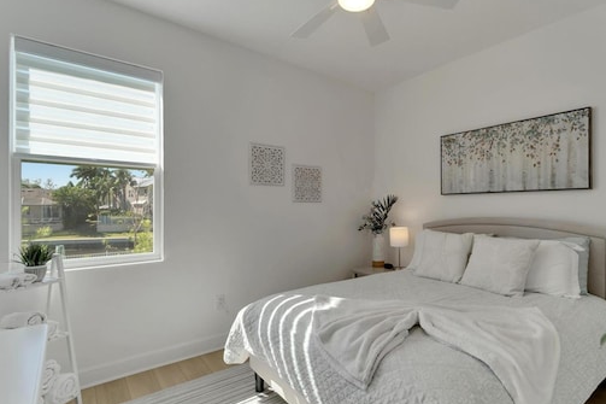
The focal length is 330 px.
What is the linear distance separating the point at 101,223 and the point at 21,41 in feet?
4.22

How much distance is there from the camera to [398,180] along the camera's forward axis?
3.89m

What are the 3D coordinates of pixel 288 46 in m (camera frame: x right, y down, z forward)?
(-0.12, -1.47, 3.15)

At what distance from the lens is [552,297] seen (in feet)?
6.90

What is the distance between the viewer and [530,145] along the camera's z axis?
2698 mm

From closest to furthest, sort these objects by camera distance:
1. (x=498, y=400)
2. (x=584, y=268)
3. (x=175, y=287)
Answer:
1. (x=498, y=400)
2. (x=584, y=268)
3. (x=175, y=287)

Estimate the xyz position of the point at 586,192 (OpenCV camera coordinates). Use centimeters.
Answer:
(222, -8, 239)

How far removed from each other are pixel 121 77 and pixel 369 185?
9.28ft

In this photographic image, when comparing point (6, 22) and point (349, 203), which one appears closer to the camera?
point (6, 22)

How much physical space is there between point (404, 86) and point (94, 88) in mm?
3089

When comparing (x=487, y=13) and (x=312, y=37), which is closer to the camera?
(x=487, y=13)

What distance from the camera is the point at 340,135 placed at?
155 inches

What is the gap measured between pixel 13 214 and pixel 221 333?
1756 mm

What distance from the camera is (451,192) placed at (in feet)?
10.8

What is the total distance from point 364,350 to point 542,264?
1.74 metres

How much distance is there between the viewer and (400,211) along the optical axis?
385 centimetres

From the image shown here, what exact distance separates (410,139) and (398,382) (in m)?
3.04

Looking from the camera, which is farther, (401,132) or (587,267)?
(401,132)

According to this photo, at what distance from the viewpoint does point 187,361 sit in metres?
2.79

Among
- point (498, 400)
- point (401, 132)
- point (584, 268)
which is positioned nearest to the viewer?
point (498, 400)

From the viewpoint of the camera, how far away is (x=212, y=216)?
3.00m

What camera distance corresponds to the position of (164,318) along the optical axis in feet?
8.99

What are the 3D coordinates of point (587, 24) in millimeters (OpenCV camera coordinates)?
(2214, -1374, 2413)
